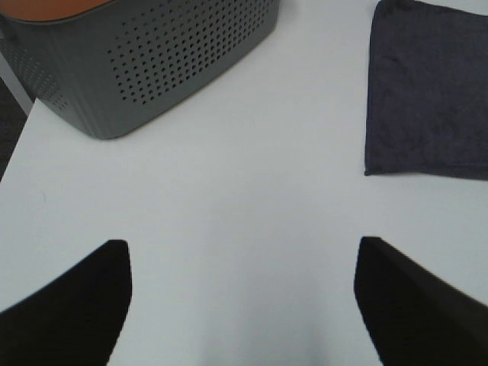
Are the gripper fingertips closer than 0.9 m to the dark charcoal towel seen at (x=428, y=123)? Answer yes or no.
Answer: yes
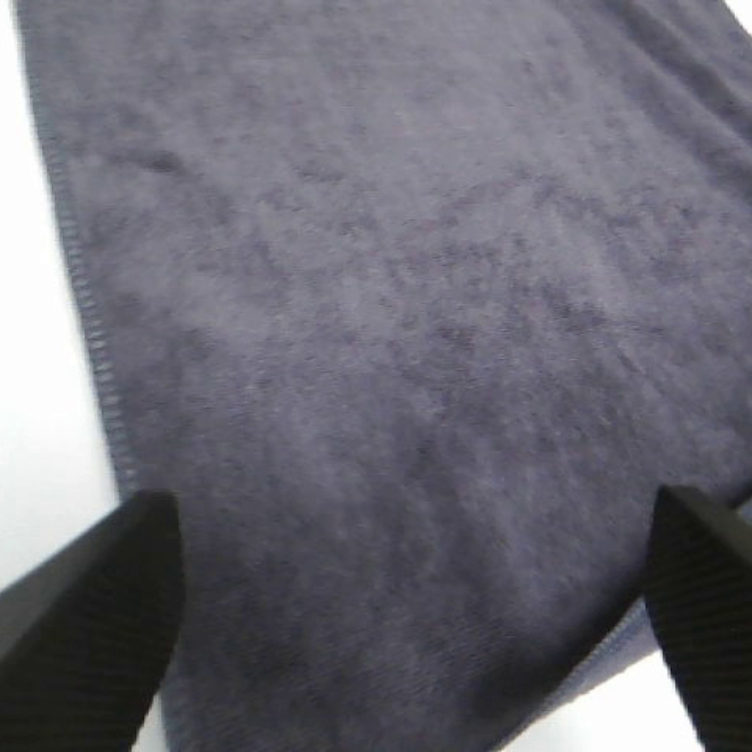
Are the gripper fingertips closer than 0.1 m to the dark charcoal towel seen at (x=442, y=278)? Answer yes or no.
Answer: no
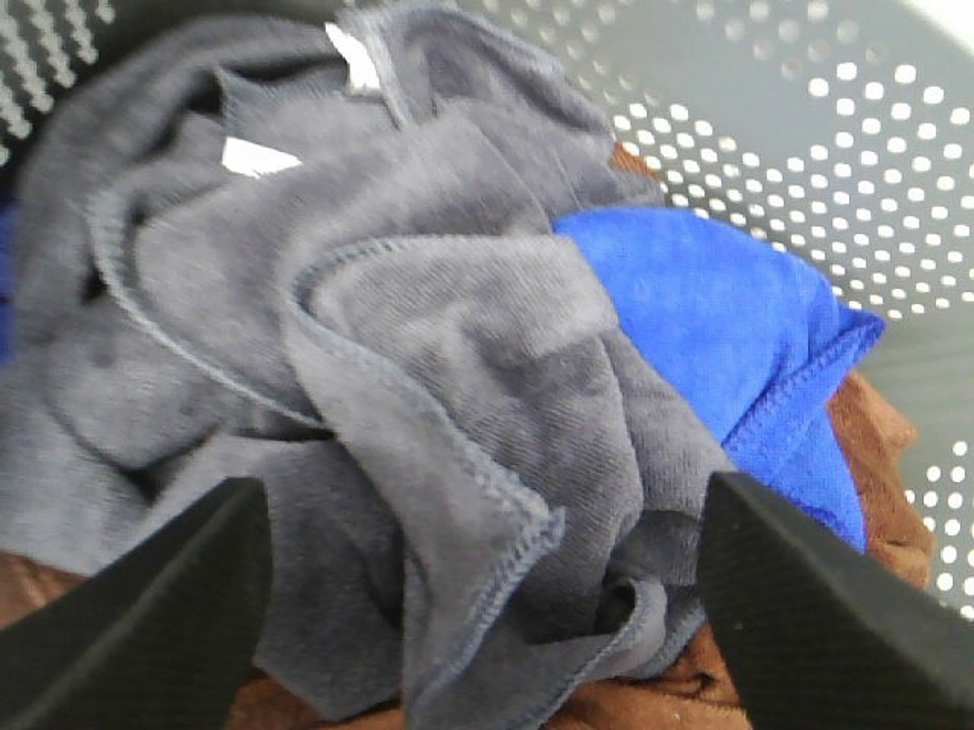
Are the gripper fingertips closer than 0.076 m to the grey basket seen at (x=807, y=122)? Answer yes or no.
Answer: no
